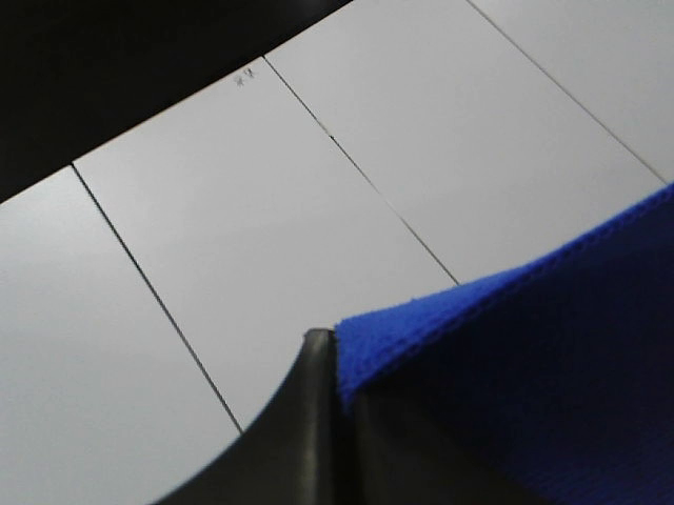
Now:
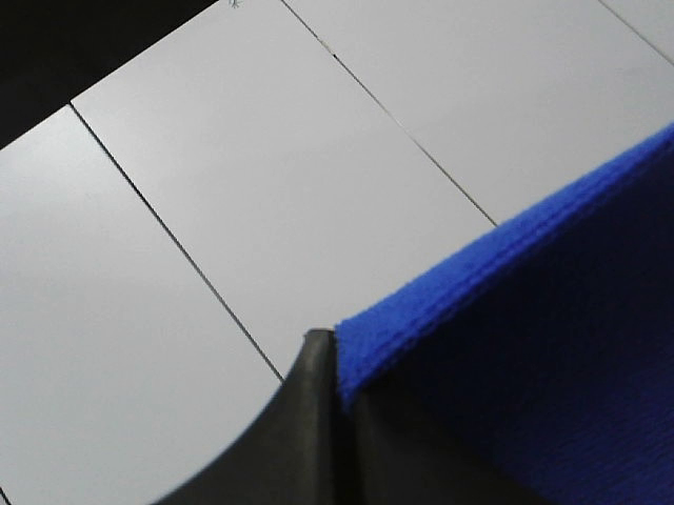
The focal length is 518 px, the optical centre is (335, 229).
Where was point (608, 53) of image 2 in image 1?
[587, 151]
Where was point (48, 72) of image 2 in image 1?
[52, 130]
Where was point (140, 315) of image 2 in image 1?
[118, 381]
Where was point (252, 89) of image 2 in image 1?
[251, 164]
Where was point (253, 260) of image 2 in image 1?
[238, 330]
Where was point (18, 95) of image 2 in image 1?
[19, 150]
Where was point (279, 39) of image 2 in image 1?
[280, 119]
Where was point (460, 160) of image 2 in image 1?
[447, 242]
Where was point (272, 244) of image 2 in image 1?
[258, 315]
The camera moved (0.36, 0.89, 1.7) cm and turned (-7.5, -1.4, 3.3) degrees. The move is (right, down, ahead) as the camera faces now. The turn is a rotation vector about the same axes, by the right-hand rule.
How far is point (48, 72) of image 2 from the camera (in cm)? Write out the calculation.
Match in image 1: (52, 130)
Lens distortion: small
Without the rotation = (52, 130) rotated by (7.5, 1.4, -3.3) degrees = (52, 76)
Shift in x = 52 - 48 = 4 px, too small to triangulate
Depth by eye ~ 189.1 cm
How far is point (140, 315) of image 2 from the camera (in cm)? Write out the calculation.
Match in image 1: (118, 381)
Lens distortion: small
Without the rotation = (118, 381) rotated by (7.5, 1.4, -3.3) degrees = (146, 320)
Shift in x = 146 - 140 = 6 px, too small to triangulate
Depth by eye ~ 76.4 cm
